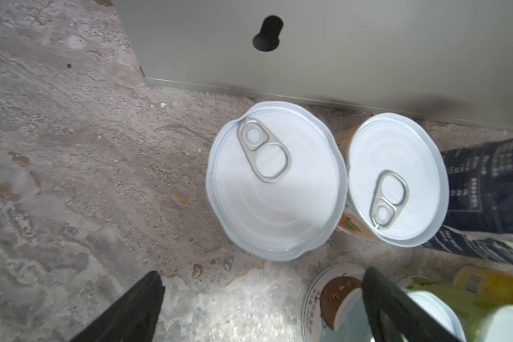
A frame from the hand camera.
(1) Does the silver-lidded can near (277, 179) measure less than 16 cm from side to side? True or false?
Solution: true
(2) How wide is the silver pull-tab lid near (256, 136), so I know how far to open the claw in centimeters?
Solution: 1.9 cm, roughly.
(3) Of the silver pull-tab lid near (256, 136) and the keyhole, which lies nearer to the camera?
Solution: The silver pull-tab lid is nearer.
